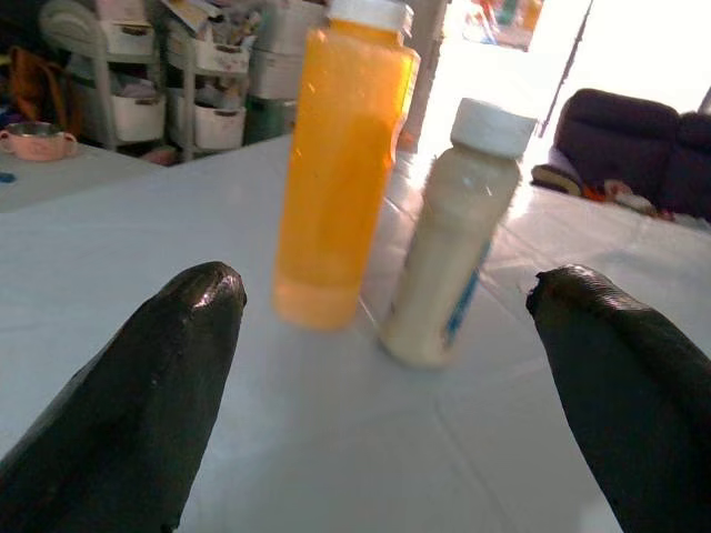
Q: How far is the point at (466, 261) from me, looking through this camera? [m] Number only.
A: 0.211
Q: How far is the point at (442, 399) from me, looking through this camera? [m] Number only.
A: 0.236
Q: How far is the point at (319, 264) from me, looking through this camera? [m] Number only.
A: 0.242
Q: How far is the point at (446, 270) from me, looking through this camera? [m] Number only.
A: 0.213
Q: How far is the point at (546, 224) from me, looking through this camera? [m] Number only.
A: 0.551
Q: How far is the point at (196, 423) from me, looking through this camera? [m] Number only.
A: 0.073
